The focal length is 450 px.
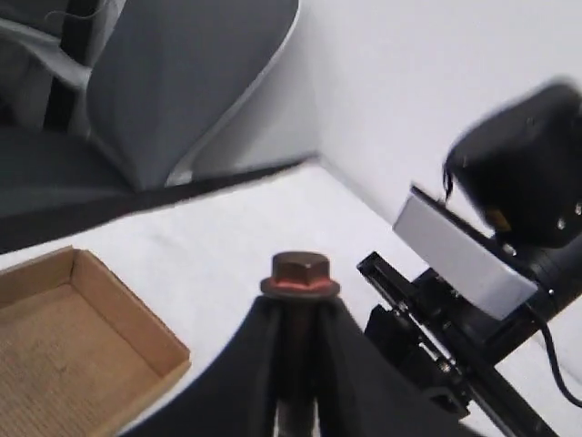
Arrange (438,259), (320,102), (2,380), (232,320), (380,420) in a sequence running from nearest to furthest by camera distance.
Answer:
(380,420)
(438,259)
(2,380)
(232,320)
(320,102)

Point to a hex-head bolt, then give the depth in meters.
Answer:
(301, 276), 0.104 meters

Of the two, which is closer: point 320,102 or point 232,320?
point 232,320

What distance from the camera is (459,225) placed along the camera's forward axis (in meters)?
0.22

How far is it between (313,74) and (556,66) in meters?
0.42

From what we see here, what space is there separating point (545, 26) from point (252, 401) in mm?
688

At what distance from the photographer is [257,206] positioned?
57.9 cm

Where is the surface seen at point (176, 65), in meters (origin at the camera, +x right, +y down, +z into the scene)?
(-0.227, -0.264, 0.892)

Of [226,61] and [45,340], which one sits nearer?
[45,340]

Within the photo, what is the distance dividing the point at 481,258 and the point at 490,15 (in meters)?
0.55

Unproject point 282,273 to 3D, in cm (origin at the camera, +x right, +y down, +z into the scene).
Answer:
(-0.2, 1.8, 10.6)

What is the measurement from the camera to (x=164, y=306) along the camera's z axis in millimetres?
428

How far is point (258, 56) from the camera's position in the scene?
750 mm

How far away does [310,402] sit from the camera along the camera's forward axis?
105 millimetres

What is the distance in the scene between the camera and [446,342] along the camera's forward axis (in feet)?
0.81

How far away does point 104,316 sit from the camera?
398 mm

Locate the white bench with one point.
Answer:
[273, 209]

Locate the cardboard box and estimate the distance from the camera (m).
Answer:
(146, 341), 0.394 m

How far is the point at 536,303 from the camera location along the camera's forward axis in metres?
0.23

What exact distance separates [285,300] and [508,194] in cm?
15.3
